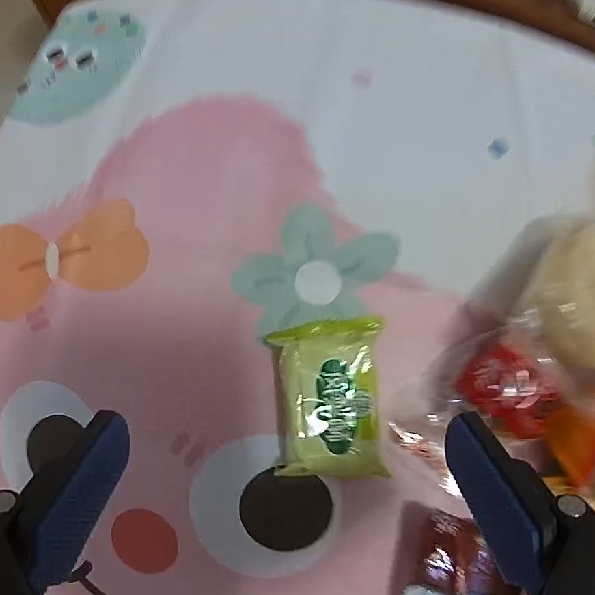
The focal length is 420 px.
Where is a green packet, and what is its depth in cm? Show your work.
Location: (324, 361)
Edges: (323, 320), (331, 475)
Size in the image = sqrt((331 - 323)^2 + (475 - 320)^2) = 155 px
True size ≈ 6.4 cm
Distance = focal length * true size / size in the image = 420 * 6.4 / 155 = 17.3 cm
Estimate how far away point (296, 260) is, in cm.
19.4
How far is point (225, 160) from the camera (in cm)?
20.7
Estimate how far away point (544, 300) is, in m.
0.15
